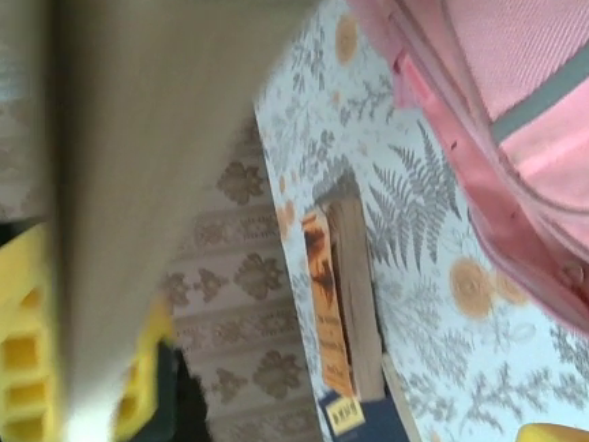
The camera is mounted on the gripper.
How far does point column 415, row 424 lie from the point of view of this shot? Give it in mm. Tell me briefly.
Looks like 442 mm.
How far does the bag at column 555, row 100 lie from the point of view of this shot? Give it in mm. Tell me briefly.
Looks like 201 mm.
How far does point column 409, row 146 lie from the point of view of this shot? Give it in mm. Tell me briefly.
Looks like 397 mm.
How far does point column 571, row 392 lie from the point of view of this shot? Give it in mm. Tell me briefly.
Looks like 285 mm.
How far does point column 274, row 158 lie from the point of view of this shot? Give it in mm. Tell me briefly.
Looks like 681 mm.
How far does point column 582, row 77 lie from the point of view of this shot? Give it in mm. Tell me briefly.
Looks like 189 mm.
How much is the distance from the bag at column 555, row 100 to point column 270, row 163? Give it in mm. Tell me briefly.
516 mm
